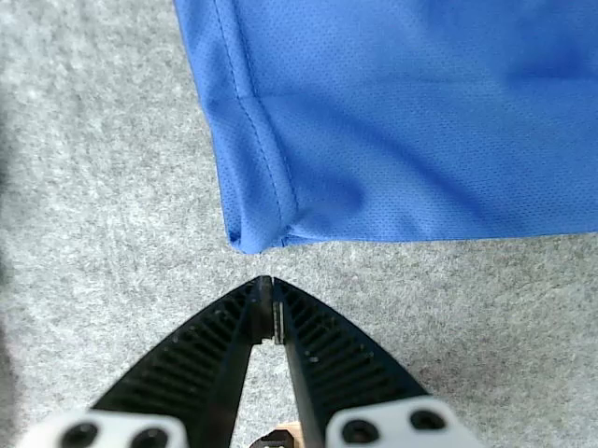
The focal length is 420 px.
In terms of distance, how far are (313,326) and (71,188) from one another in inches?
4.66

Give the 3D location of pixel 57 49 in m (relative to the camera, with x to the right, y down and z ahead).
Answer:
(-0.081, -0.059, 0.150)

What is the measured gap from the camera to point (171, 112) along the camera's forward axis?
157 mm

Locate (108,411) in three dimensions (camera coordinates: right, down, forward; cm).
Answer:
(-3.3, 3.5, 7.8)

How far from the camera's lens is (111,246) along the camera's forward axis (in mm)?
180

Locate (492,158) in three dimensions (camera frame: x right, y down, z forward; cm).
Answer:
(7.2, -2.1, 15.0)

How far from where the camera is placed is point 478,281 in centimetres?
18.2

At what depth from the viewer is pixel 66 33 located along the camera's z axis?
0.15 metres

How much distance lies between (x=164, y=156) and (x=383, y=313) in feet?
0.37

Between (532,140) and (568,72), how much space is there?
0.03 metres

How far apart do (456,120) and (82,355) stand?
0.19m

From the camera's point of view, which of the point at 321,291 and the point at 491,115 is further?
the point at 321,291

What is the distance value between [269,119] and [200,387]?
91 mm

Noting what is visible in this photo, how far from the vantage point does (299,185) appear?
0.14m

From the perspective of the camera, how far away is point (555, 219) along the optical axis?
154 mm

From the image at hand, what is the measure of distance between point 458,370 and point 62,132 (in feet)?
0.65

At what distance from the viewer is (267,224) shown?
146mm

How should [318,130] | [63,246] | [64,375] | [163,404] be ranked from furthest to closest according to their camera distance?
1. [64,375]
2. [63,246]
3. [318,130]
4. [163,404]

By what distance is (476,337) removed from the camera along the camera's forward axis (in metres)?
0.19

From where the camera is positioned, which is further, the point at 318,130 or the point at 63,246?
the point at 63,246

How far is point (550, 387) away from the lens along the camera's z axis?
0.666ft

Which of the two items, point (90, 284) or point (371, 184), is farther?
point (90, 284)

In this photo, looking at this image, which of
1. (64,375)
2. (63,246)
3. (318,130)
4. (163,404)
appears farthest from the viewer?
(64,375)
